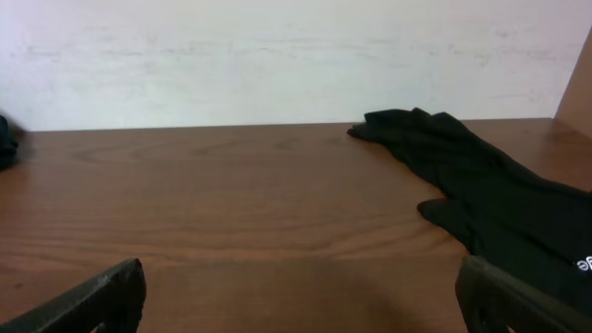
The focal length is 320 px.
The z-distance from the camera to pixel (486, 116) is 62.3 cm.
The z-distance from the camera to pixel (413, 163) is 47.1 cm.
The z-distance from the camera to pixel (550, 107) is 62.0 cm.
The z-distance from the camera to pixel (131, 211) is 39.4 cm.
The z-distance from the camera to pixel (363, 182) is 44.5 cm.
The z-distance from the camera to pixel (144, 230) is 36.4 cm.
